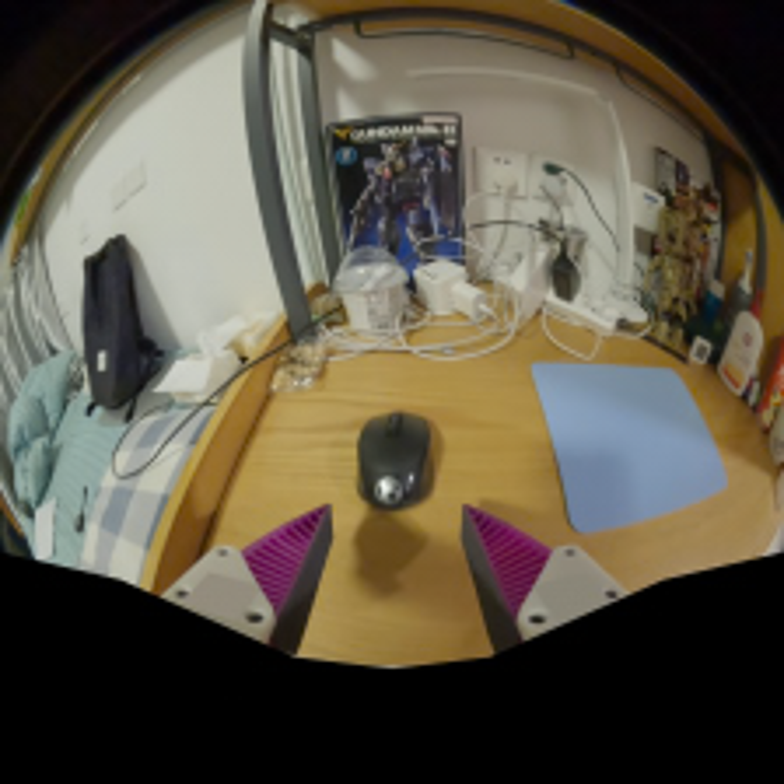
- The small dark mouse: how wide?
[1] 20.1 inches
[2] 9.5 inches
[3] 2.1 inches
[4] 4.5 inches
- 3
